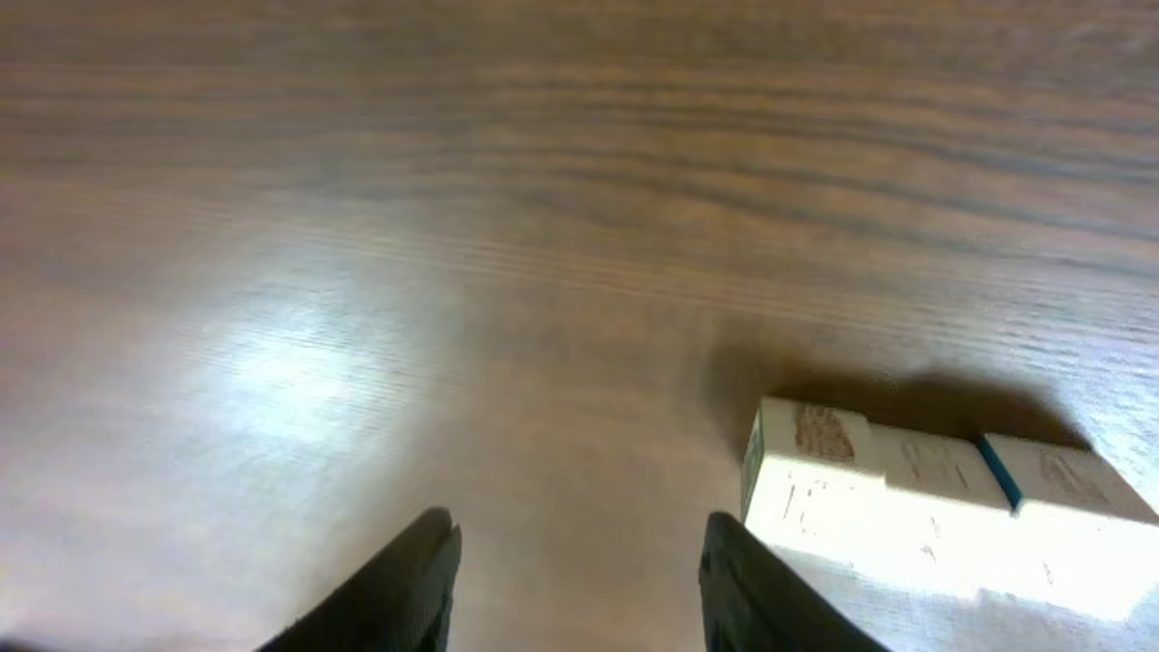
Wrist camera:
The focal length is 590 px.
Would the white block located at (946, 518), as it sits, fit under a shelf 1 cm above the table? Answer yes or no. No.
